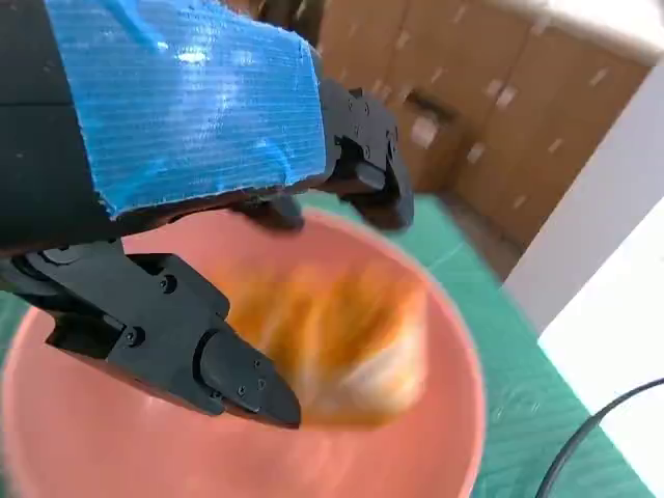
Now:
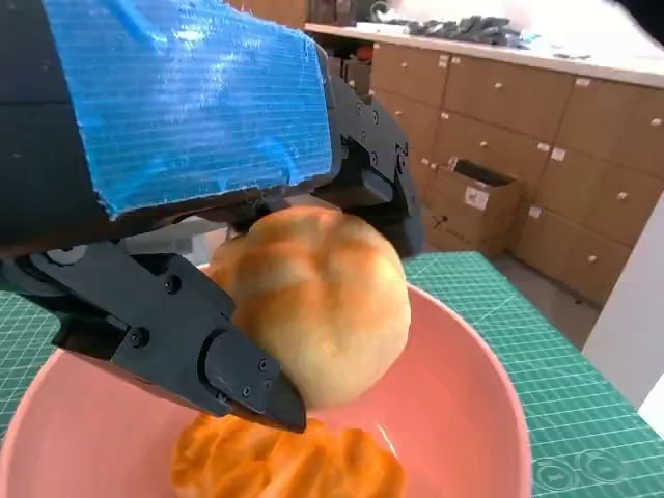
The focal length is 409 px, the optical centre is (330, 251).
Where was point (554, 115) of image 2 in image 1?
[510, 54]
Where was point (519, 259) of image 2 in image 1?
[455, 195]
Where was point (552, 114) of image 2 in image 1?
[508, 53]
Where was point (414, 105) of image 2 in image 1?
[373, 21]
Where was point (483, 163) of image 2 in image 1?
[435, 93]
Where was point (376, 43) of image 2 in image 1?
out of view
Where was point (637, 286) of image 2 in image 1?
[558, 234]
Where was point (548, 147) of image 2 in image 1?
[499, 87]
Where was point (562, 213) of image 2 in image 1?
[502, 154]
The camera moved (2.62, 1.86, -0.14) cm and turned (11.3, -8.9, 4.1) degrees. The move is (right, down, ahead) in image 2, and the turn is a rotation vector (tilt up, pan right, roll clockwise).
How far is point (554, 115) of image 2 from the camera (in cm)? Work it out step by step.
Same point in image 1: (510, 54)
Lens distortion: small
Corrected for the turn = (510, 54) rotated by (-11.3, 8.9, -4.1) degrees = (562, 120)
Shift in x = 562 - 554 = 8 px, too small to triangulate
Depth ≈ 159.2 cm
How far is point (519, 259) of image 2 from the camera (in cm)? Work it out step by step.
Same point in image 1: (455, 195)
Lens distortion: small
Corrected for the turn = (455, 195) rotated by (-11.3, 8.9, -4.1) degrees = (525, 264)
Shift in x = 525 - 519 = 6 px, too small to triangulate
Depth ≈ 185.2 cm
